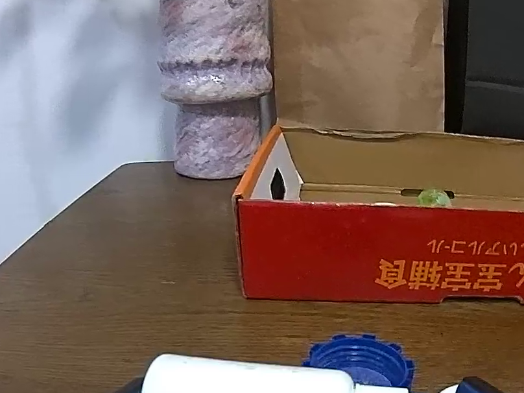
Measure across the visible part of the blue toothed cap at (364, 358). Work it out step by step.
True size ≈ 5.2 cm
Edges: (315, 343), (413, 374)
Size in pixels = √((413 − 315)² + (374 − 343)²) = 103 px
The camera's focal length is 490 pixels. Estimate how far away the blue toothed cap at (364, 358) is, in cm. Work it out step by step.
Distance = focal length × true size ÷ size in pixels = 490 × 5.2 ÷ 103 = 24.7 cm
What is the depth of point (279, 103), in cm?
57.4
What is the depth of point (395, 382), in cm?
22.4
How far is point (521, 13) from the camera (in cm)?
44.7
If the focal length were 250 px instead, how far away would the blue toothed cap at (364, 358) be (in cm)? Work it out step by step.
Distance = focal length × true size ÷ size in pixels = 250 × 5.2 ÷ 103 = 12.6 cm
